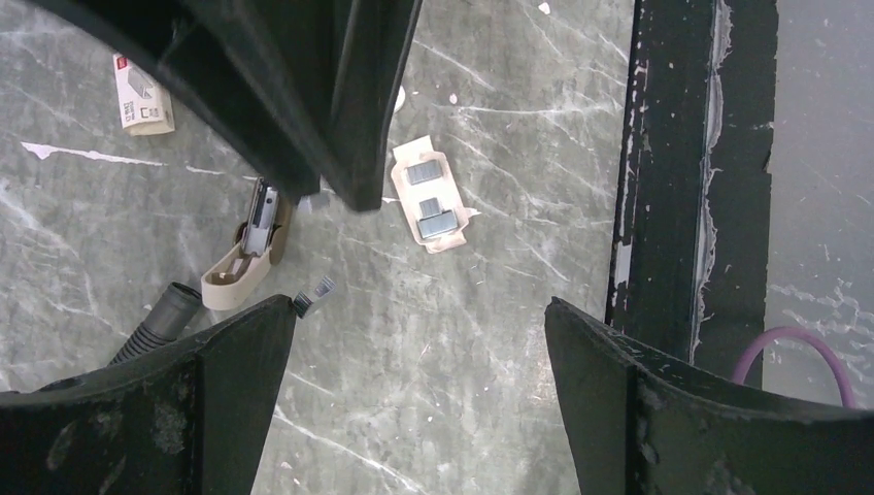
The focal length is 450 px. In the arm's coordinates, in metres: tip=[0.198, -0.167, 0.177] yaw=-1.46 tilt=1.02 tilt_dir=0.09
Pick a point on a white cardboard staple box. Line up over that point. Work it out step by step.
White cardboard staple box: at (143, 98)
Going straight down, the gripper lands at: (417, 305)
Error right in the picture ≈ -0.189 m
Error up in the picture ≈ 0.137 m
Picture right, in the arm's axes = (cos(yaw), sin(yaw)) = (cos(-1.46), sin(-1.46)) = (0.111, -0.994)
Picture up, in the arm's axes = (-sin(yaw), cos(yaw)) = (0.994, 0.111)
Move = error right × picture right + error up × picture up = -0.189 × (0.111, -0.994) + 0.137 × (0.994, 0.111) = (0.115, 0.203) m
Target = tip + move = (0.198, -0.167) + (0.115, 0.203) = (0.313, 0.036) m
Length of the move = √(0.115² + 0.203²) = 0.233 m
Lined up before the move (within 0.02 m)? 0.233 ≥ 0.02, so no
